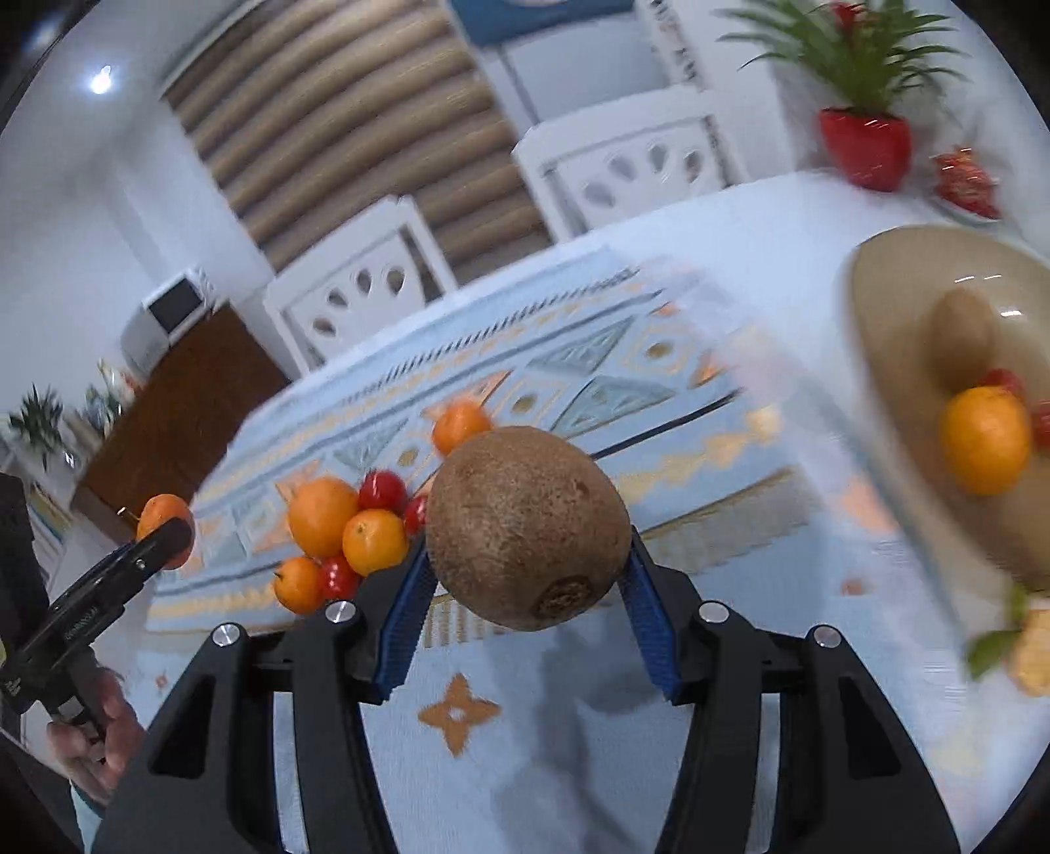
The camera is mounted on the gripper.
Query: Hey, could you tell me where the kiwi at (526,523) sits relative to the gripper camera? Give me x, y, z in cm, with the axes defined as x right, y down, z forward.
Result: 0.0, 2.0, 8.9
